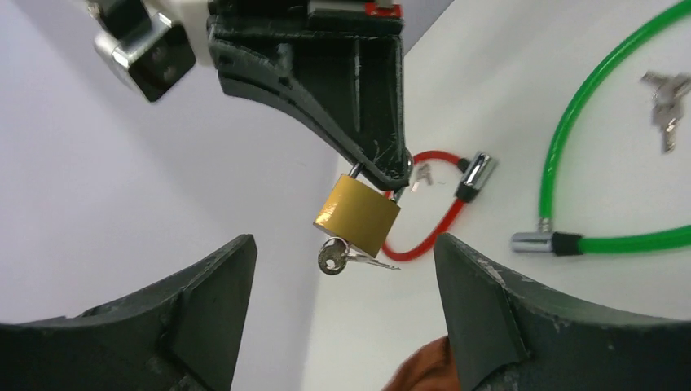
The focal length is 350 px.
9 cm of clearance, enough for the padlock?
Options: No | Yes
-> Yes
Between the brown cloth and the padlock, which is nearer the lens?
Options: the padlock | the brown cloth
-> the padlock
